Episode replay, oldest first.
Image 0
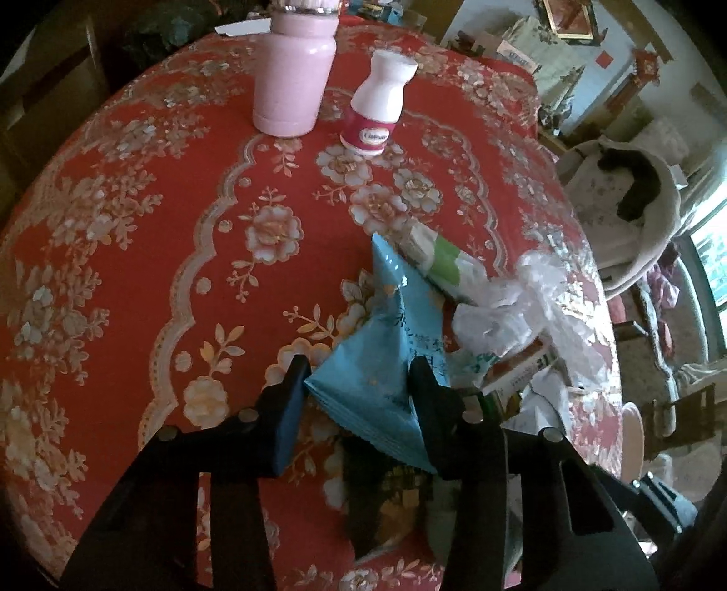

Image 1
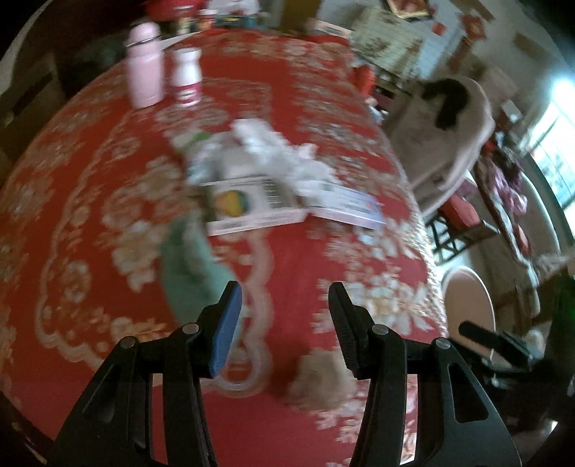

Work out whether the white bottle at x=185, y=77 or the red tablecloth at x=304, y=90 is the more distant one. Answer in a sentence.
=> Looking at the white bottle at x=185, y=77 and the red tablecloth at x=304, y=90, the one further back is the red tablecloth.
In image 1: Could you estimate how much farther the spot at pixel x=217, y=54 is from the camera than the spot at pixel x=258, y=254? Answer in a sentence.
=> The distance from the camera to the spot at pixel x=217, y=54 minus the distance to the spot at pixel x=258, y=254 comes out to 27.8 cm.
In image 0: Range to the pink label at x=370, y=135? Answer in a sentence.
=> The distance from the camera to the pink label at x=370, y=135 comes out to 23.4 cm.
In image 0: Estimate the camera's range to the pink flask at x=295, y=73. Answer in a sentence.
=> The range from the camera to the pink flask at x=295, y=73 is 17.7 cm.
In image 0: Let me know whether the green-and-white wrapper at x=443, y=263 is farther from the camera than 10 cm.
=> Yes.
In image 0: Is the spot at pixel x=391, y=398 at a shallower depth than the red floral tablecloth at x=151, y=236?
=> Yes.
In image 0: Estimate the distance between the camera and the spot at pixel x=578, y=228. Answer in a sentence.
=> Looking through the camera, the spot at pixel x=578, y=228 is about 38.0 cm away.
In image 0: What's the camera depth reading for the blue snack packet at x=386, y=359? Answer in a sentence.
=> The blue snack packet at x=386, y=359 lies at roughly 12.3 cm from the camera.
